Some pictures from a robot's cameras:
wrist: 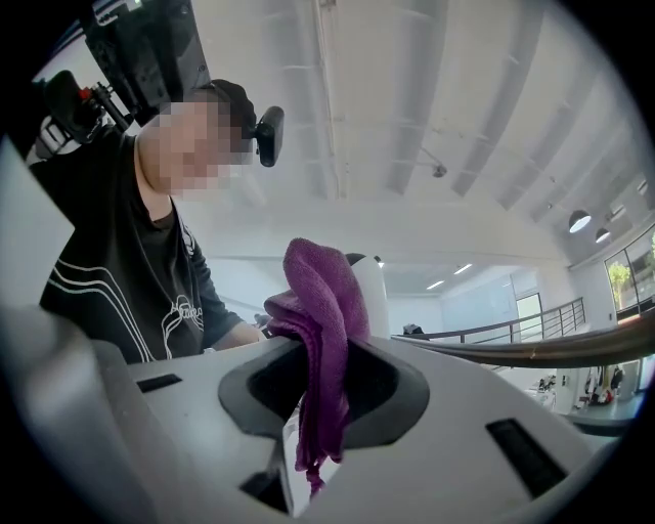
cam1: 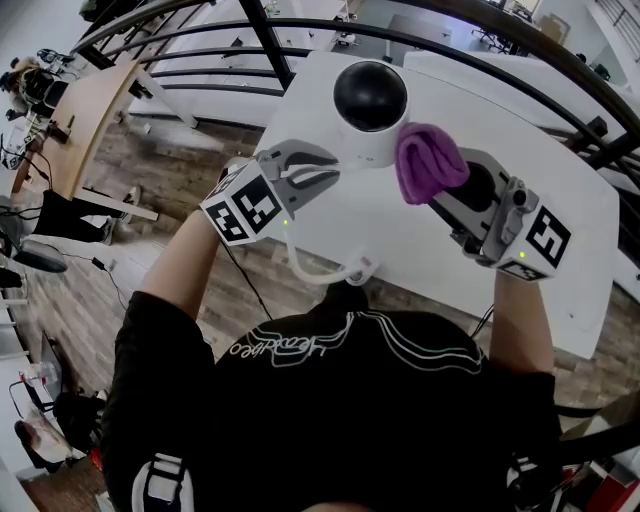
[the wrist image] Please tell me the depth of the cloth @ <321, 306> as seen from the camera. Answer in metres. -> Approximately 0.09 m.
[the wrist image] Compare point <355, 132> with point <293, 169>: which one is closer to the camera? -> The closer one is point <355, 132>.
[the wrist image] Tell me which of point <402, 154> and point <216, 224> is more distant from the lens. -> Point <216, 224> lies farther out.
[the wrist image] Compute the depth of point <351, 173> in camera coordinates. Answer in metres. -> Roughly 2.70 m.
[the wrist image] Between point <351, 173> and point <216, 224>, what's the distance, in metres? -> Just about 3.41 m.
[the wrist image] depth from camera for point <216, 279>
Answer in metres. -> 3.50 m, roughly.
